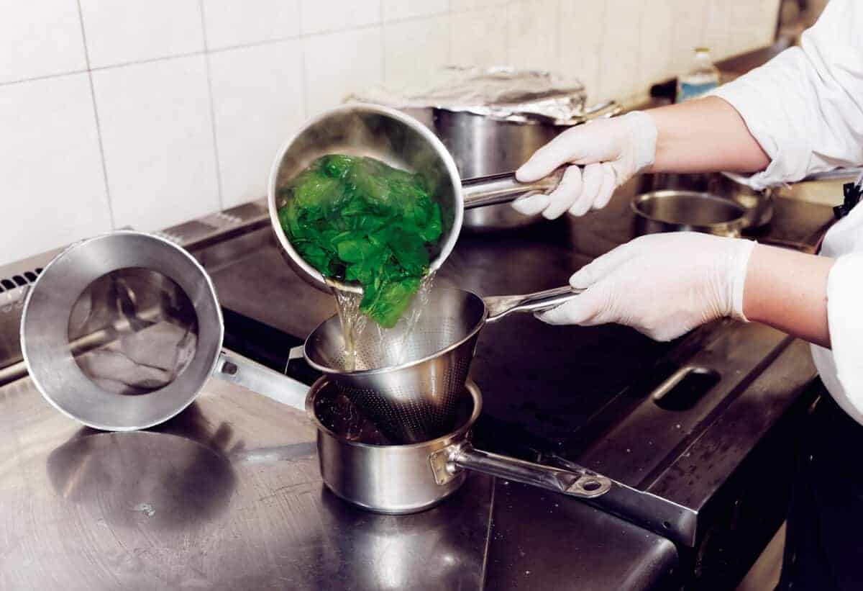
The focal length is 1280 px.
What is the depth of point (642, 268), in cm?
125.0
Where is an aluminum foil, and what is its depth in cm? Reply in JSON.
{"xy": [488, 94], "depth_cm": 163.6}
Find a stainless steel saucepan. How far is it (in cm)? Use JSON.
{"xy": [419, 460], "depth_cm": 117.3}
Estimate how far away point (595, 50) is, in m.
2.177
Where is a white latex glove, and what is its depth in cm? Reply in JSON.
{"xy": [661, 284], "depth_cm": 125.3}
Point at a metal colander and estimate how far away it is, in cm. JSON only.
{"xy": [418, 361], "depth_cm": 112.9}
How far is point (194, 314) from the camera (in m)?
1.331
